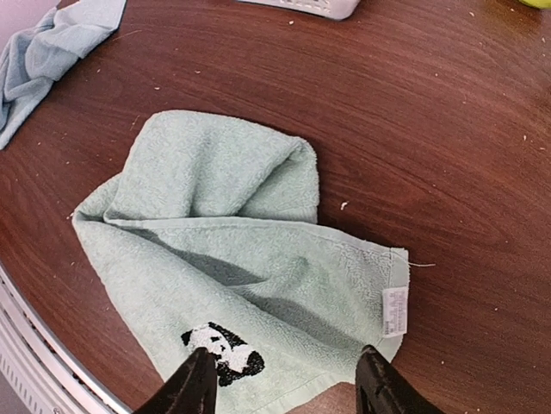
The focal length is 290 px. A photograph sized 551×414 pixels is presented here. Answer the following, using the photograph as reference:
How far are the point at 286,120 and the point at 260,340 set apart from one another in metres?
0.173

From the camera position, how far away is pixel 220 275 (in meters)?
0.207

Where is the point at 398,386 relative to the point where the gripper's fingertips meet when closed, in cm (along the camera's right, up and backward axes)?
(3.0, 0.6, 2.9)

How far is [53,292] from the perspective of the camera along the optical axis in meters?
0.234

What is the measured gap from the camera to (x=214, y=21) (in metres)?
0.290

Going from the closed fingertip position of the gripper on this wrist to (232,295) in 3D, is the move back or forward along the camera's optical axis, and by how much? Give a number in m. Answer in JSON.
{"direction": "forward", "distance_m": 0.090}

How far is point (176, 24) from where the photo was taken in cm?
30.0

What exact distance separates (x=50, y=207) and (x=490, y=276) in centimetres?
43.7

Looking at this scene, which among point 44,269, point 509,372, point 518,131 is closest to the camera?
point 509,372

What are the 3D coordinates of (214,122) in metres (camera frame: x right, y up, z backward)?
(-0.052, 0.067, -0.225)

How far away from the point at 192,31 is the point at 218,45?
0.050m

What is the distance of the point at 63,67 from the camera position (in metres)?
0.301

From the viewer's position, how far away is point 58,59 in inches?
11.55

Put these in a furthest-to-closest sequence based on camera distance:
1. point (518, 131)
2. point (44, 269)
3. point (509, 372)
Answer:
point (44, 269), point (518, 131), point (509, 372)

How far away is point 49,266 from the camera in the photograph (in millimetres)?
243

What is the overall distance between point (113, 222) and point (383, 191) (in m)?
0.219

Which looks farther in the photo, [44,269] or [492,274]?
[44,269]

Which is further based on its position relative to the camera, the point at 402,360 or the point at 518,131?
the point at 518,131

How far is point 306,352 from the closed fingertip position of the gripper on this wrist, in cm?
9.1

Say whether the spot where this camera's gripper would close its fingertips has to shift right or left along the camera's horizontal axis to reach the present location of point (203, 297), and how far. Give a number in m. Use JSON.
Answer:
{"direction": "left", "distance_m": 0.052}

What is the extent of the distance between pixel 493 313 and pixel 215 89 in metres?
0.314

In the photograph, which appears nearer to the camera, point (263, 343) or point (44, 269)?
point (263, 343)

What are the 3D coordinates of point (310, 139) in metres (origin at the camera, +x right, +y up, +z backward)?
(0.025, 0.053, -0.233)

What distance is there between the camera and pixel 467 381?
166 millimetres

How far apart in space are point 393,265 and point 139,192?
0.667 ft

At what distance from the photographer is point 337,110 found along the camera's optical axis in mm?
236

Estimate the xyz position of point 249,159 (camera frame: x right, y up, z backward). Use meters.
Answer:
(-0.023, 0.034, -0.213)
